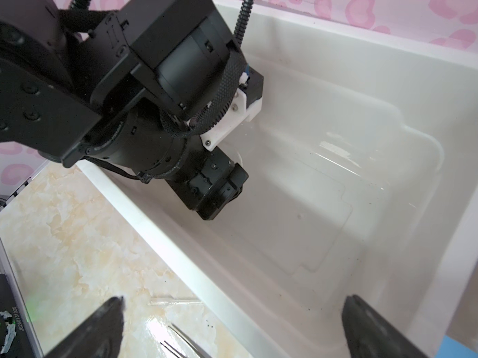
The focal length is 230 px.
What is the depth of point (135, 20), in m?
0.12
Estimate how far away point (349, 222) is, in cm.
29.4
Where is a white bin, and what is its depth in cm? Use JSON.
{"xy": [381, 149], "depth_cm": 25.8}
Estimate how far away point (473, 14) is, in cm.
33.0
